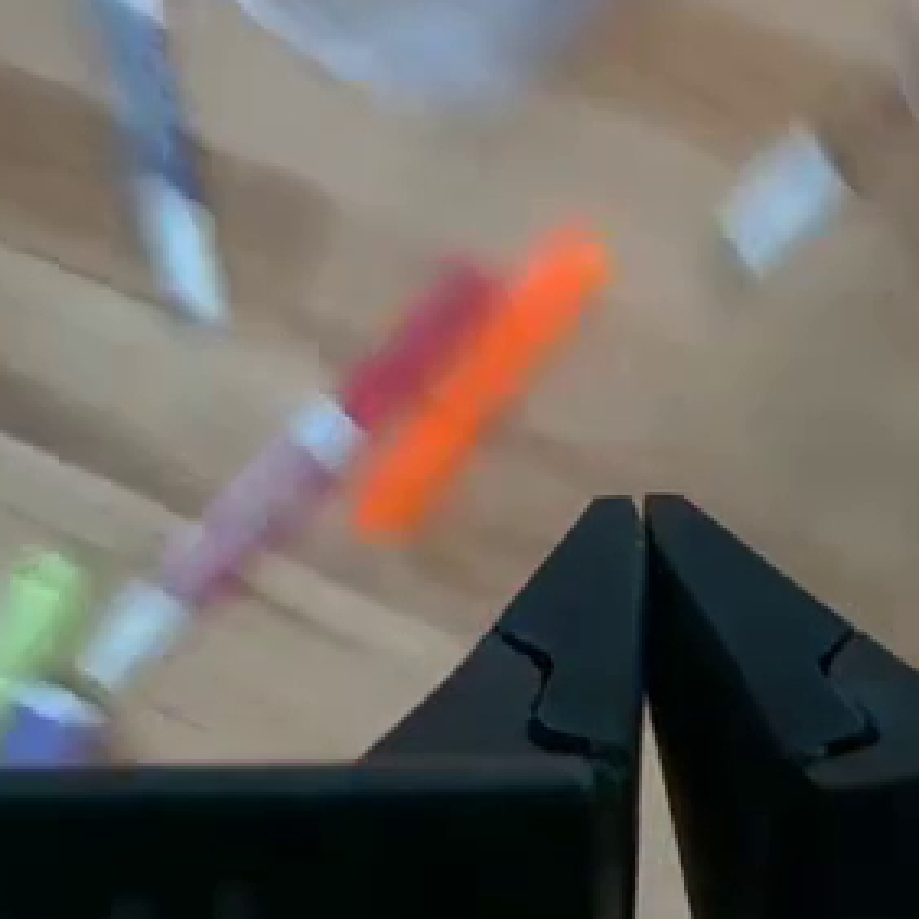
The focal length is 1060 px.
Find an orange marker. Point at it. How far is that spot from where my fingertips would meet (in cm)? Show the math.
Where the fingertips would meet: pixel (646, 536), depth ≈ 10.9 cm
Orange marker: pixel (532, 324), depth ≈ 25.5 cm
Ahead = object depth - fingertip depth = 25.5 - 10.9 = 14.6 cm
Right of the fingertips ≈ -1.3 cm
Down from the fingertips ≈ -2.6 cm
Straight-line distance = √(ahead² + right² + down²) = √(14.6² + (-1.3)² + (-2.6)²) = 14.9 cm
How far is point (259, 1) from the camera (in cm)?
27.2
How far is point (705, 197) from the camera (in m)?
0.258
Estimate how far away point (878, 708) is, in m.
0.063
